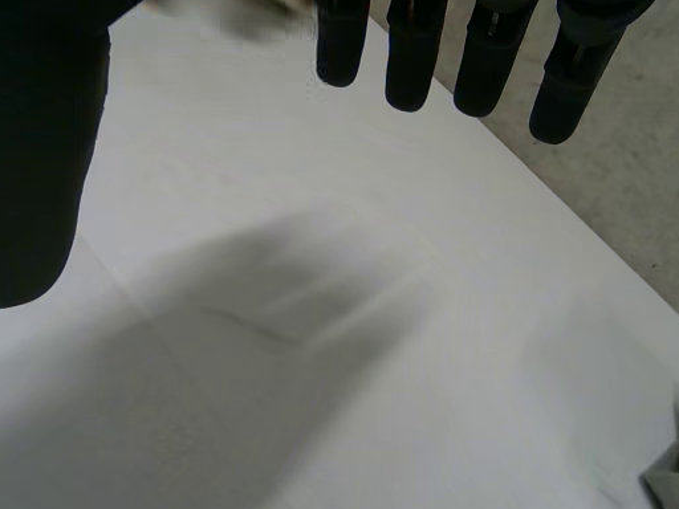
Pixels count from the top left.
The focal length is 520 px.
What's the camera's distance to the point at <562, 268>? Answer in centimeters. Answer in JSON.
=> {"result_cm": 45.9}
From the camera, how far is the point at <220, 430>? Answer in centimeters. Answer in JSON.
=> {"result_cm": 17.6}
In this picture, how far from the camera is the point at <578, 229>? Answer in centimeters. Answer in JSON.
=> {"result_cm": 57.8}
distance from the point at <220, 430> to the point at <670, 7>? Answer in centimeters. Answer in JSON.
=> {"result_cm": 58.3}
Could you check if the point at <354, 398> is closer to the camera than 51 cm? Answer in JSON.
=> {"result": true}
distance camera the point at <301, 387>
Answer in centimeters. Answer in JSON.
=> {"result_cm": 20.7}
